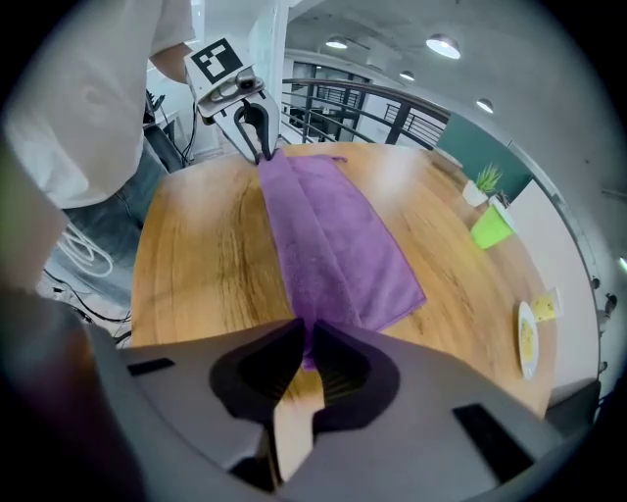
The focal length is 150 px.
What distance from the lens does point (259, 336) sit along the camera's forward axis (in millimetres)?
71

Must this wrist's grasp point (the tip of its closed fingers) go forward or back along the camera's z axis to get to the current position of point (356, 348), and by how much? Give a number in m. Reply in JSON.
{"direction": "back", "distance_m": 0.044}

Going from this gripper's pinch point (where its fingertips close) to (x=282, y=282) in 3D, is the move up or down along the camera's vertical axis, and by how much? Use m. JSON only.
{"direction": "up", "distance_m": 0.021}

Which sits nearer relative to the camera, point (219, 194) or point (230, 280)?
point (230, 280)

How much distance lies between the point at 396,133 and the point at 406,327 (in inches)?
44.03

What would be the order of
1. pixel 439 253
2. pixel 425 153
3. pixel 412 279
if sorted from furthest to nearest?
pixel 425 153
pixel 439 253
pixel 412 279

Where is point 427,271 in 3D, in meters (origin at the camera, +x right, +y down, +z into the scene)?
(0.140, 0.028, 0.151)

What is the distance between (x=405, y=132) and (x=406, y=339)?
1115 mm

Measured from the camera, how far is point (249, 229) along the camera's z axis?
15.6 centimetres

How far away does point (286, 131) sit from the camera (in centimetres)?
210.3

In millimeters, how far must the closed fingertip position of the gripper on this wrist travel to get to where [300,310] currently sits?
17

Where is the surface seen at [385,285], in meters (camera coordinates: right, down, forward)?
(0.073, 0.038, 0.136)

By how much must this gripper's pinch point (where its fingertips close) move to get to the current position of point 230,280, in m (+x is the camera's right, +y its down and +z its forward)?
(-0.068, -0.023, 0.018)

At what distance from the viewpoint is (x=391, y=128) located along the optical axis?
73.6 centimetres

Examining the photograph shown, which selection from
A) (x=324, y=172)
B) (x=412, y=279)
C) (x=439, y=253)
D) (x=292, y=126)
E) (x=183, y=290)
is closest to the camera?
(x=183, y=290)

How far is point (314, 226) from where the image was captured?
0.512 feet

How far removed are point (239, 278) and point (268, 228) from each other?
6.2 cm

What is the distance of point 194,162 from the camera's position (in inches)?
66.37

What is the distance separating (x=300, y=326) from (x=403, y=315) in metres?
0.100

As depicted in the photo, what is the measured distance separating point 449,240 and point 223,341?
0.297 meters

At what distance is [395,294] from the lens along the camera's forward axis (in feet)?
0.433

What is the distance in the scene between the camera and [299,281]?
13.2 centimetres

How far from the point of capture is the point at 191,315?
0.103 m

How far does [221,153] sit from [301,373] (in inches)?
106.59

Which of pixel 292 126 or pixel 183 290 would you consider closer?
pixel 183 290

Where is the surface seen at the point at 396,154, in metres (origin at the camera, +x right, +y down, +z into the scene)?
(0.240, -0.267, 0.346)

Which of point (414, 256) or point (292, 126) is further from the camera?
point (292, 126)
